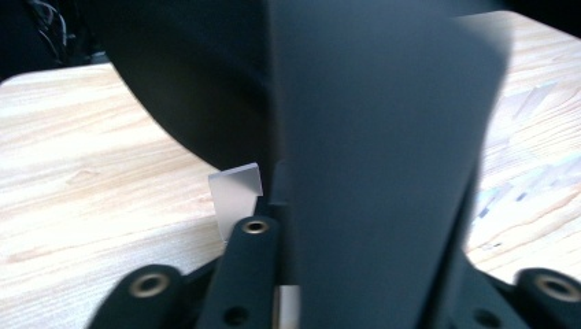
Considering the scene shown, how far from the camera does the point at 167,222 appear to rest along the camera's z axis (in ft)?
0.864

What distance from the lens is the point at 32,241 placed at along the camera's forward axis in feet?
0.636
